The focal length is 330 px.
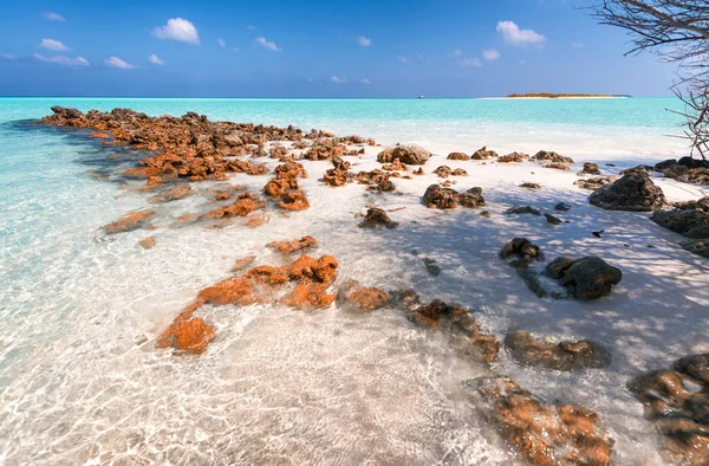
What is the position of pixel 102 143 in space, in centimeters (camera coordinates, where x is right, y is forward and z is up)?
(-1479, 1919, 523)

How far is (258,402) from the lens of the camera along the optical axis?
3.05 m

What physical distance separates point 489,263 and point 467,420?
9.92ft

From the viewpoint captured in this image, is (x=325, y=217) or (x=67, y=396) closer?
(x=67, y=396)

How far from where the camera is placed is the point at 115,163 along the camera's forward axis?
13.7m

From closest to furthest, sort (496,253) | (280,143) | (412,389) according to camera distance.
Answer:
1. (412,389)
2. (496,253)
3. (280,143)

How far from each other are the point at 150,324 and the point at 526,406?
13.9ft

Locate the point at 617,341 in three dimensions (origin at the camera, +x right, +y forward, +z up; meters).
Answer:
(2.88, 3.58, -1.18)

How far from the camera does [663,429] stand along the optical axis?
2.63 m

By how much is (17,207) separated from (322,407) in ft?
32.0

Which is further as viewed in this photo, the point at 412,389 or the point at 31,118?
the point at 31,118

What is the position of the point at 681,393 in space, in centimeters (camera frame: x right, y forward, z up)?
(289, 289, -141)

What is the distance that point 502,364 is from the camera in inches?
133

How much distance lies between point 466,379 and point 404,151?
11405 millimetres

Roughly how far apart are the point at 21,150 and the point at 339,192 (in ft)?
57.3

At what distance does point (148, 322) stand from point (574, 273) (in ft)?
18.6

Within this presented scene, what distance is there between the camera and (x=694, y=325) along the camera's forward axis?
3.71 meters

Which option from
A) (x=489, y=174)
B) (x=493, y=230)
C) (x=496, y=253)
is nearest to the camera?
(x=496, y=253)

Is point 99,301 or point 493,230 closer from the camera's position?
point 99,301

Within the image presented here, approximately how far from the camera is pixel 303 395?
3.12m

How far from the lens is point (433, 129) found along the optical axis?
1077 inches

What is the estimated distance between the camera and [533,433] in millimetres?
2637

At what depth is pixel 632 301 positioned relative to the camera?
4.21 metres
